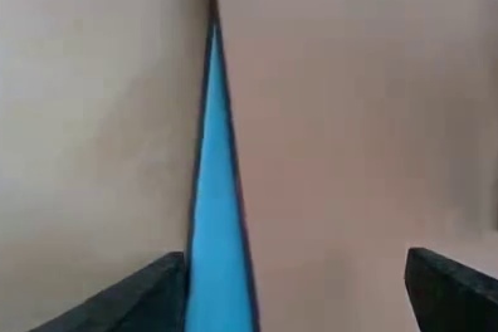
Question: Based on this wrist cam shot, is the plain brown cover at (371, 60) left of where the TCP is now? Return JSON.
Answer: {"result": false}

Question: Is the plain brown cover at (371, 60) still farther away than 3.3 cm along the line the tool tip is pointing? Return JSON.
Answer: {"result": true}

